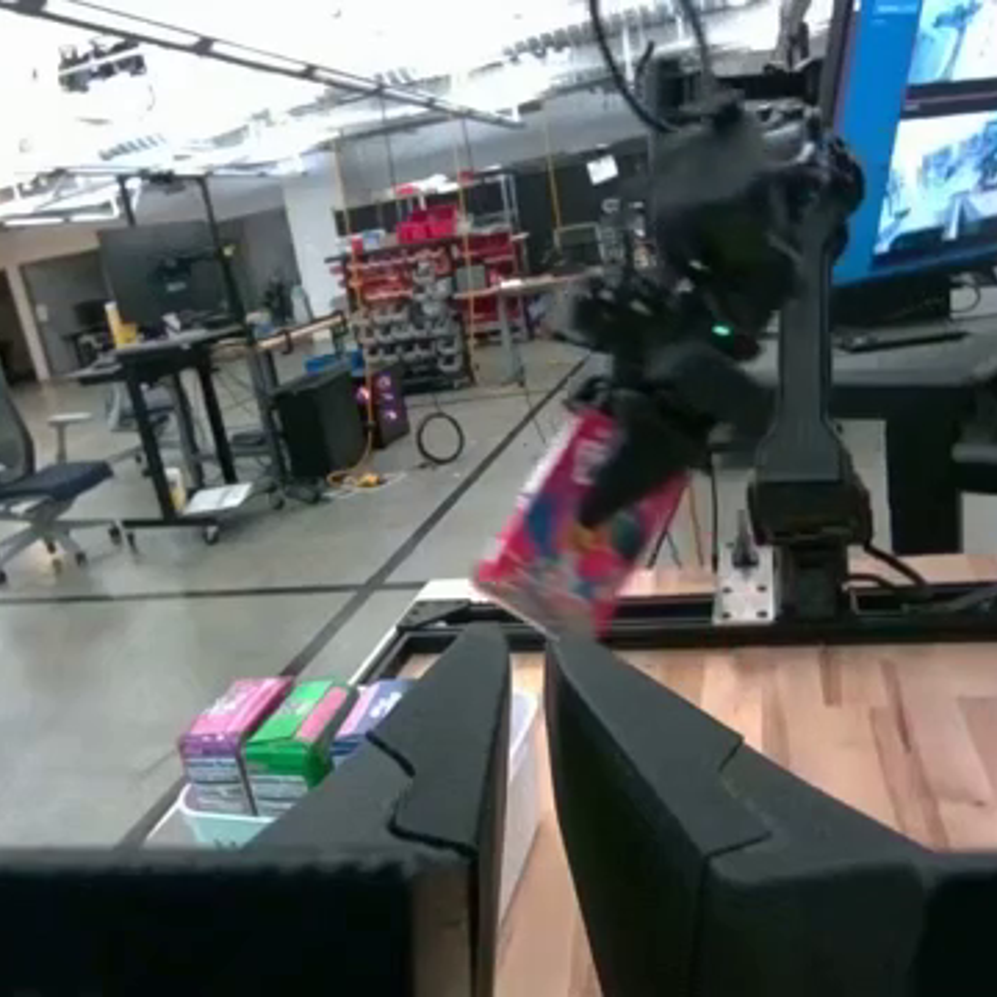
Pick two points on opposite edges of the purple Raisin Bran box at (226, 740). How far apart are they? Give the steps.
Real size ≈ 7.4 cm
Opposite edges: (207, 807), (244, 679)
Size in the image = √((244 − 207)² + (807 − 679)²) = 133 px
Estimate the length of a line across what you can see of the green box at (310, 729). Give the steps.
Real size ≈ 7.7 cm
Opposite edges: (252, 795), (348, 688)
Size in the image = √((348 − 252)² + (795 − 688)²) = 144 px
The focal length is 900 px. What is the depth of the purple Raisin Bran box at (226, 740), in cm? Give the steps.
Distance from the camera = focal length × real size / size in the image = 900 × 7.4 / 133 = 50.1 cm
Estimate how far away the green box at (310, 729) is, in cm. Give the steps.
Distance from the camera = focal length × real size / size in the image = 900 × 7.7 / 144 = 48.1 cm
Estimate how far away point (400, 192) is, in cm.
482.1
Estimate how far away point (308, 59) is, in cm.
465.1
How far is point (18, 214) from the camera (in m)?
4.795
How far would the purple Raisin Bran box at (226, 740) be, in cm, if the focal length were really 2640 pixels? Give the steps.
Distance from the camera = focal length × real size / size in the image = 2640 × 7.4 / 133 = 146.9 cm
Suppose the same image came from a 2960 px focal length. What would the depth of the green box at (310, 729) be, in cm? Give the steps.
Distance from the camera = focal length × real size / size in the image = 2960 × 7.7 / 144 = 158.3 cm
